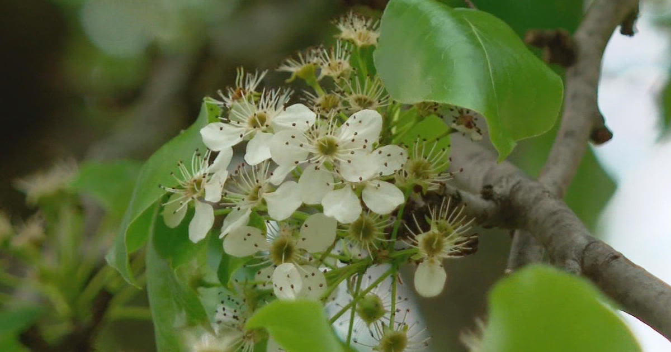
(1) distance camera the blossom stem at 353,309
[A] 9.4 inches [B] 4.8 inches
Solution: A
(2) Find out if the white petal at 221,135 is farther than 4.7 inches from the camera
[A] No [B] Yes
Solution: B
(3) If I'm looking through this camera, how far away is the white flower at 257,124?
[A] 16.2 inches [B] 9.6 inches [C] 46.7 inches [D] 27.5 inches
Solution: B
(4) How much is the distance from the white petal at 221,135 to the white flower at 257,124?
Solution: 0.4 inches.
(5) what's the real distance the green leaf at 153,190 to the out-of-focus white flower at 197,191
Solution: 0.4 inches.
